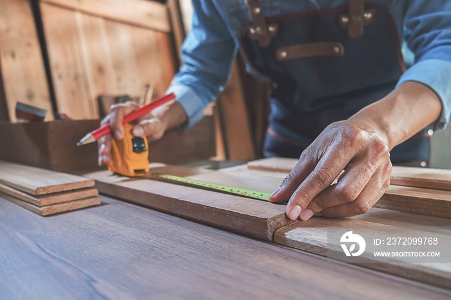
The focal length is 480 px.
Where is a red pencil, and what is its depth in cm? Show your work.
Pixel: (127, 120)
Endpoints: (76, 144), (174, 95)
Size in the image = √((174 − 76)² + (144 − 95)²) = 110 px
Physical size ≈ 16.5 cm
Distance = focal length × physical size ÷ size in the image = 480 × 16.5 ÷ 110 = 72.0 cm
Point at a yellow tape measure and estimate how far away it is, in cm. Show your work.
Pixel: (215, 186)
Endpoints: (151, 174), (268, 196)
Size in the image = √((268 − 151)² + (196 − 174)²) = 119 px
Physical size ≈ 14.0 cm
Distance = focal length × physical size ÷ size in the image = 480 × 14.0 ÷ 119 = 56.5 cm
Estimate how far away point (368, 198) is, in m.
0.48
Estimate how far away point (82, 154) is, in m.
0.81
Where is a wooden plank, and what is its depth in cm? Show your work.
Pixel: (197, 200)
Endpoints: (85, 175), (290, 221)
Size in the image = √((290 − 85)² + (221 − 175)²) = 210 px
Physical size ≈ 22.9 cm
Distance = focal length × physical size ÷ size in the image = 480 × 22.9 ÷ 210 = 52.3 cm
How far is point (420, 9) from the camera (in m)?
0.67
